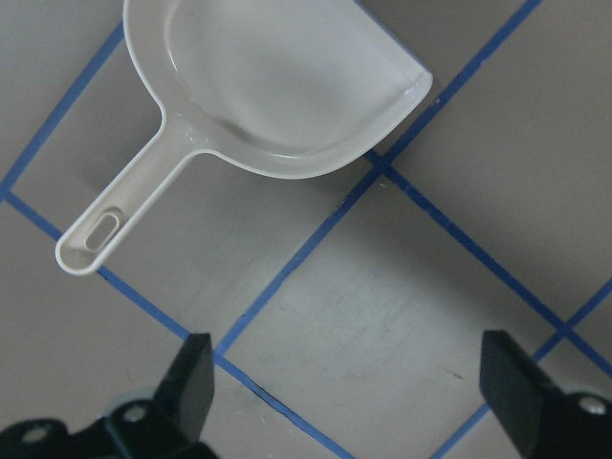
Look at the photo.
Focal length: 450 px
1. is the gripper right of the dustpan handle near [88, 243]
Yes
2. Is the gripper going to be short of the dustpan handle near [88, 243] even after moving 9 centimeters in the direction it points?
Yes
